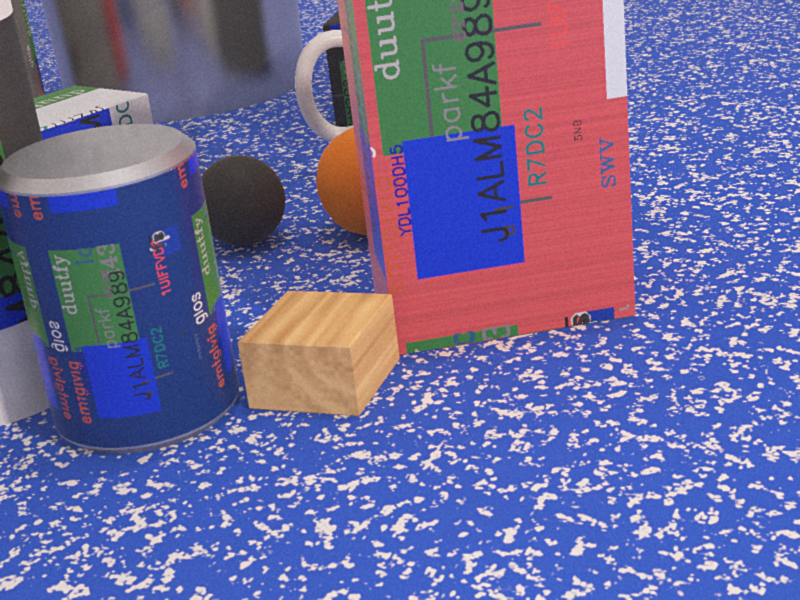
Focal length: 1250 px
Query: Measure how far the block at column 320, row 352 and the spot at pixel column 601, row 15 are from each other. In millimeters, please. A rough figure will do.
Result: 169 mm
Query: quick q: the ball at column 243, row 200 farther from cam than the can at column 120, row 285? (yes/no)
Result: yes
Query: How long would a straight line from the spot at pixel column 41, row 179 to the ball at column 243, row 200 be in millimeters? A rough figure will do.
Result: 212 mm
Query: Which is the closer of the two, the spot at pixel column 347, row 287 or the spot at pixel column 379, row 380?
Result: the spot at pixel column 379, row 380
Query: How far is the block at column 320, row 352 from where the picture was taken in millimeters? A rough figure will do.
Result: 474 mm
Query: So is the spot at pixel column 24, row 98 further from the camera than 700 mm, would you say? (yes/no)
Result: no
Query: Is the spot at pixel column 601, row 15 at less than 200 mm from the camera? (yes/no)
Result: no
